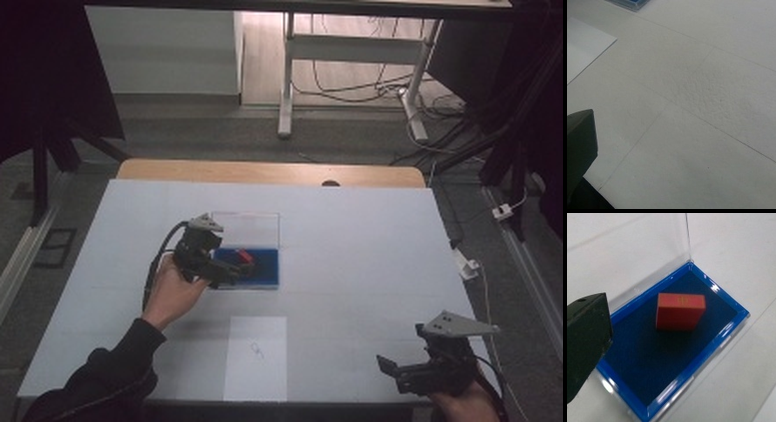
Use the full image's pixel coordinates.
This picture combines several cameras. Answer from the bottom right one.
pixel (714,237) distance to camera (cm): 24.4
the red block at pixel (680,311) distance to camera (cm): 13.1
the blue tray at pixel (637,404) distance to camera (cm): 13.5
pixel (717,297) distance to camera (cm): 18.5
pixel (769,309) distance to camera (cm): 20.3
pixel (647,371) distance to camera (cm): 14.6
